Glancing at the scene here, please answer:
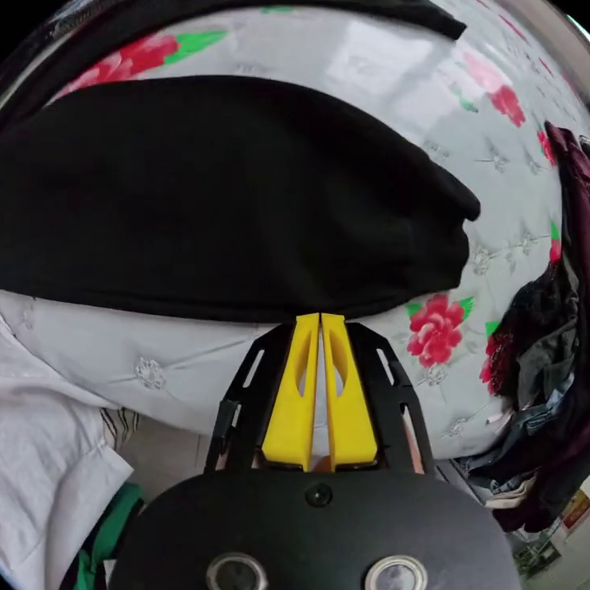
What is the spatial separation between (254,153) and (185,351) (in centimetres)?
15.3

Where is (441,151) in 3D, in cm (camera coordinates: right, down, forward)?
(13.4, -14.1, 16.0)

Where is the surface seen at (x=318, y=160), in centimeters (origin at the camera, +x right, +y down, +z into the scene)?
(1.6, -9.9, 14.8)

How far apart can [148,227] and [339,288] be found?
149 mm

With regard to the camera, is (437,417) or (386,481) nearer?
(386,481)

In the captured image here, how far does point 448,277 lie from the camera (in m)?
0.169

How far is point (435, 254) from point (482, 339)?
12.8 cm

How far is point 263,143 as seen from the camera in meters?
0.142

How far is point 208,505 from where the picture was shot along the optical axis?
0.118 ft

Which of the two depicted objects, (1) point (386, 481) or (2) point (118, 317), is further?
(2) point (118, 317)

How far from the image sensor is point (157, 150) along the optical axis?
0.437ft

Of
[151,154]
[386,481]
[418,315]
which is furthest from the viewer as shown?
[418,315]

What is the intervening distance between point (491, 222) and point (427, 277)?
0.118 metres

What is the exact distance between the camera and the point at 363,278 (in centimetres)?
16.3

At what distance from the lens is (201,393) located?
16.0cm

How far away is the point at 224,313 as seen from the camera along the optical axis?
15.4 cm

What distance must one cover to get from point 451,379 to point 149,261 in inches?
11.86

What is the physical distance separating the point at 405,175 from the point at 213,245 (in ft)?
0.480

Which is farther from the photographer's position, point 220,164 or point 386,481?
point 220,164

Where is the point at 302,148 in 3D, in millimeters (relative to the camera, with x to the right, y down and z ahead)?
(4, -107, 145)

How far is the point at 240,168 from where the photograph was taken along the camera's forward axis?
0.144 metres

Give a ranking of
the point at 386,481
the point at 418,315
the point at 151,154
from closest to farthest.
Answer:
the point at 386,481, the point at 151,154, the point at 418,315

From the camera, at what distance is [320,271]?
0.159m
